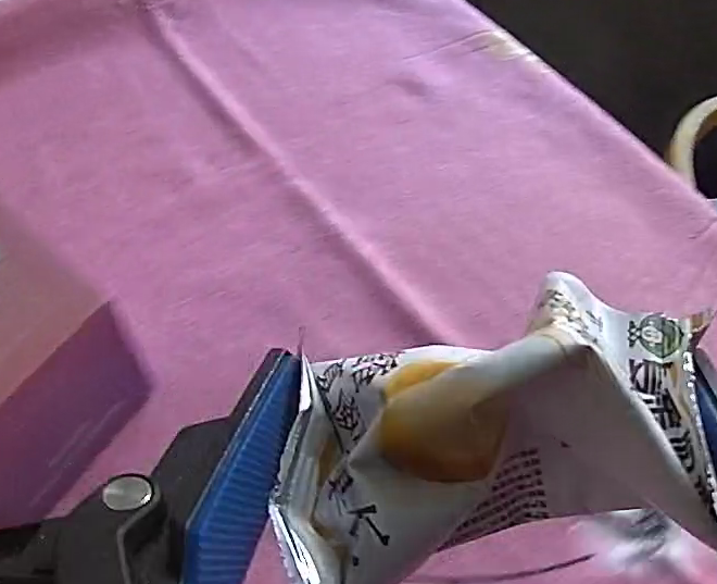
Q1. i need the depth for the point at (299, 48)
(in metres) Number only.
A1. 0.342

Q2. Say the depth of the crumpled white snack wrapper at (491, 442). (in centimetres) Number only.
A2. 9.4

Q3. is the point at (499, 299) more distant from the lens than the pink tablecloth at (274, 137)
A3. No

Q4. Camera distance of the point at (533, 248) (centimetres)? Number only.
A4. 26.2

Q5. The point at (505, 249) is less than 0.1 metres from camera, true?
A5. No

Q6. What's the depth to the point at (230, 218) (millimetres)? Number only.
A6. 272

